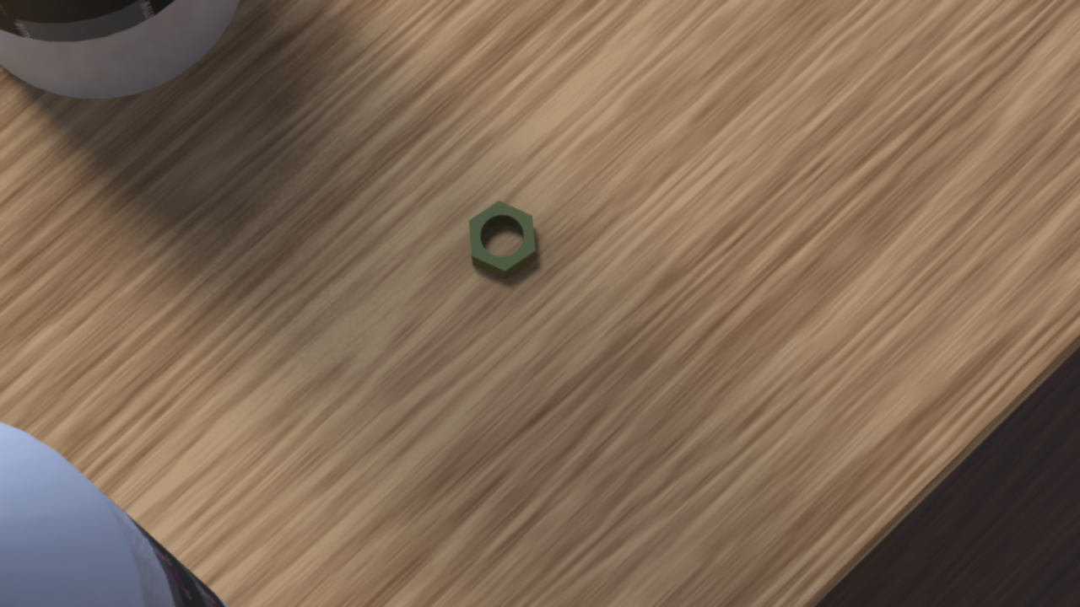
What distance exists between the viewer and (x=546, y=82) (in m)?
0.57

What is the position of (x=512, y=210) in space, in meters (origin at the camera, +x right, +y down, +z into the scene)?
(-0.007, -0.023, 0.551)

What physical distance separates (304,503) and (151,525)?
3.8cm

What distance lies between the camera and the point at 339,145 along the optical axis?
0.56 metres

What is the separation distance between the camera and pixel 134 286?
0.56 metres

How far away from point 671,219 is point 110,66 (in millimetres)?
146

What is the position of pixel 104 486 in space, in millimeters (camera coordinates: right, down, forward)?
(-108, 45, 542)

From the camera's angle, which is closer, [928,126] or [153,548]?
[153,548]

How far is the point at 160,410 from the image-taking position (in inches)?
21.52

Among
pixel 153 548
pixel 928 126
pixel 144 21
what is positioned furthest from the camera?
pixel 928 126

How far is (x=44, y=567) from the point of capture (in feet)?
1.07

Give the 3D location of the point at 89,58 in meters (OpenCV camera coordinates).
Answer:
(-0.111, -0.060, 0.540)

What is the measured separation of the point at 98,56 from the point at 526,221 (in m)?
0.11

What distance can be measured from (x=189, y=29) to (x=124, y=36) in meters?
0.02

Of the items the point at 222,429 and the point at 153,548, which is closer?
the point at 153,548

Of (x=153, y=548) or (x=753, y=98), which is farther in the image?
(x=753, y=98)

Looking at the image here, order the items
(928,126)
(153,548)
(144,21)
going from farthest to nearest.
(928,126) → (144,21) → (153,548)

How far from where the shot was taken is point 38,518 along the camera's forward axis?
13.08 inches

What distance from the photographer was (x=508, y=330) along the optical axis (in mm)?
552

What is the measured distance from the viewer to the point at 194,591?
0.43 m

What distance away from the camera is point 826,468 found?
0.54m

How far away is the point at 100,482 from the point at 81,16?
115mm

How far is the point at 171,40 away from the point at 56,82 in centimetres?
3.4
